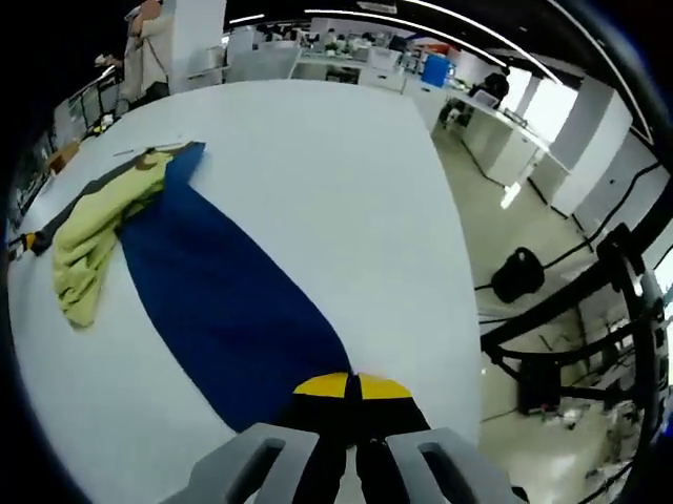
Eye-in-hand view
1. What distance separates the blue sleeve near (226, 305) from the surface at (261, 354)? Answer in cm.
~4.2 cm
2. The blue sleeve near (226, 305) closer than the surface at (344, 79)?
yes
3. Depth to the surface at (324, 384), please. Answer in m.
~0.093 m
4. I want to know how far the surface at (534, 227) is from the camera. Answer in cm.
~176.1 cm
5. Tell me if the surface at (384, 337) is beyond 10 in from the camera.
no
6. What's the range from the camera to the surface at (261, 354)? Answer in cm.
~12.8 cm
